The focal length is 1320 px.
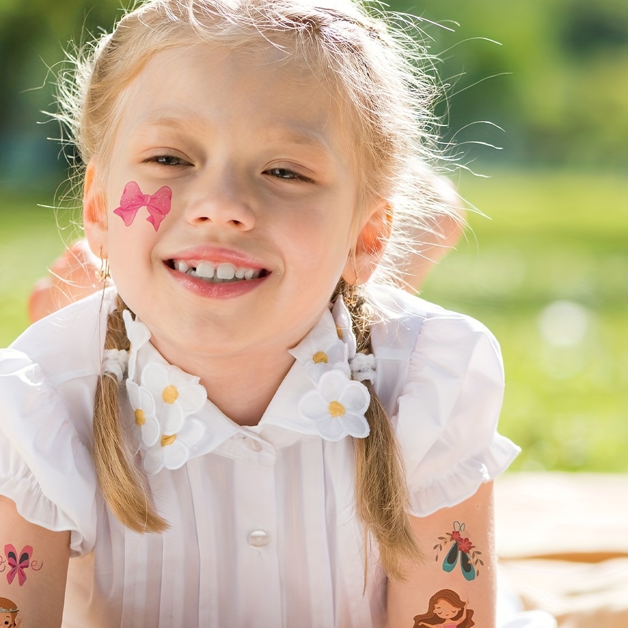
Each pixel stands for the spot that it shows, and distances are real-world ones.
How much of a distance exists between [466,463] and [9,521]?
0.74 meters

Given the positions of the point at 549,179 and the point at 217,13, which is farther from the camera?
the point at 549,179

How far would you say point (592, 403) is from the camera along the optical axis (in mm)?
5664

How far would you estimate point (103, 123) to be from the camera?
2.28 m

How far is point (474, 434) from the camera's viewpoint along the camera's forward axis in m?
2.19

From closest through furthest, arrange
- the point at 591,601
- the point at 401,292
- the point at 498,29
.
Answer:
1. the point at 401,292
2. the point at 591,601
3. the point at 498,29

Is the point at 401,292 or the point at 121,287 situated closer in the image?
the point at 121,287

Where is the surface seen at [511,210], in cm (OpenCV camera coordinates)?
(344, -180, 2309)

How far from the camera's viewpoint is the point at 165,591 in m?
2.21

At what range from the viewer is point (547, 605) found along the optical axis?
10.1 feet

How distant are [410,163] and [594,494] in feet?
6.44

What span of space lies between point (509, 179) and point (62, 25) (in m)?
21.7

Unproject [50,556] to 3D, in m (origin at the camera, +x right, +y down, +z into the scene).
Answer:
(-0.41, 0.38, 2.04)

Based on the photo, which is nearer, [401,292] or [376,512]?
[376,512]

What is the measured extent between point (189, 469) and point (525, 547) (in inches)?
60.5

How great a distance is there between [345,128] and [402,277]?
997 millimetres

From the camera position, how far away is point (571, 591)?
3.19 meters

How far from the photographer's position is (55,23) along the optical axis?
17.8 meters

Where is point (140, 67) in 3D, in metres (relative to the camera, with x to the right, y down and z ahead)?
(-0.29, -0.41, 2.16)

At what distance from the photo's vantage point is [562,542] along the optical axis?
11.5ft

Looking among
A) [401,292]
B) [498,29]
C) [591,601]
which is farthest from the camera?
[498,29]

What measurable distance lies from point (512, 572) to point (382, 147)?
147 centimetres

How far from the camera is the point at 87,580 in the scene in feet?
7.40
